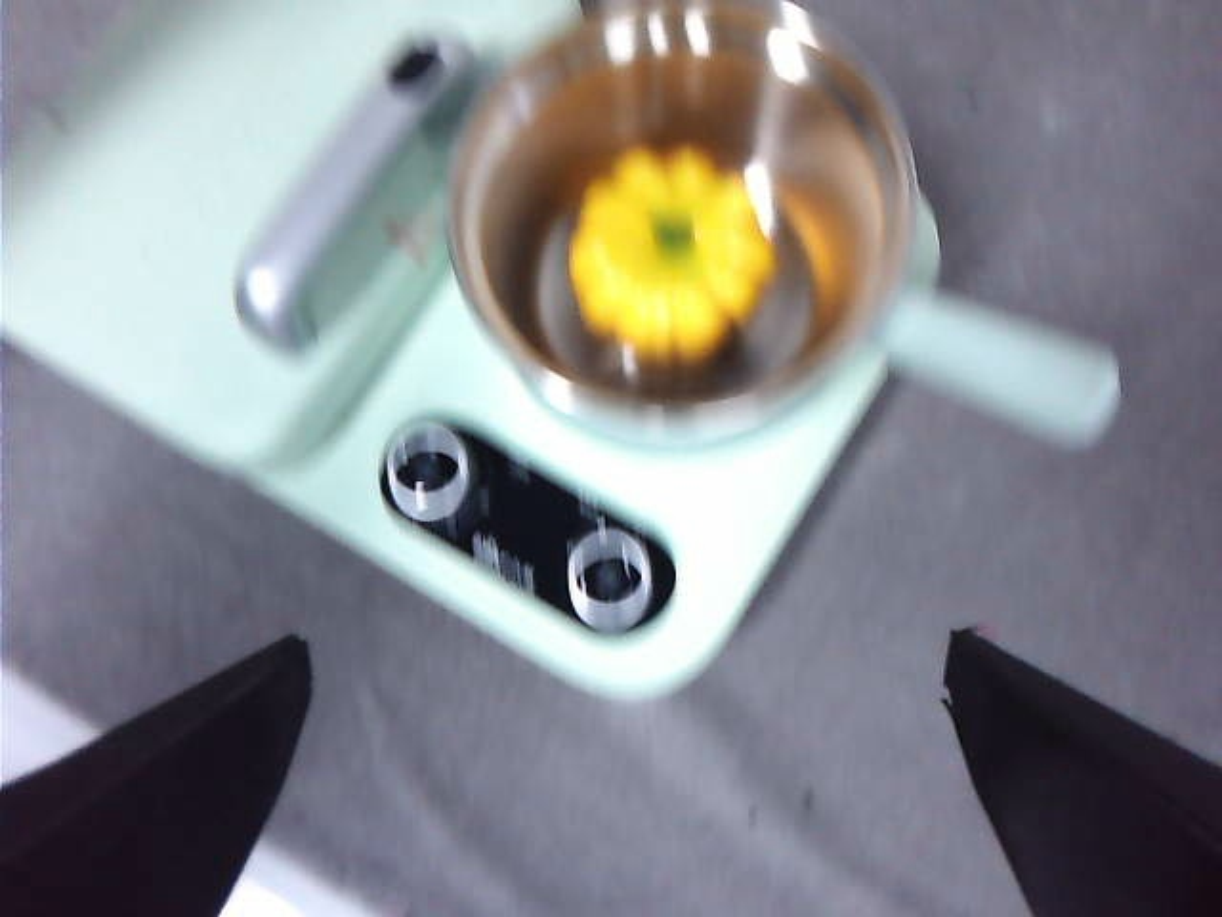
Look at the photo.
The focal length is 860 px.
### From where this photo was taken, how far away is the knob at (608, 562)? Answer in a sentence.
The knob at (608, 562) sits about 34 cm away.

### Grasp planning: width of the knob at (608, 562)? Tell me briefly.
Probably around 3 cm.

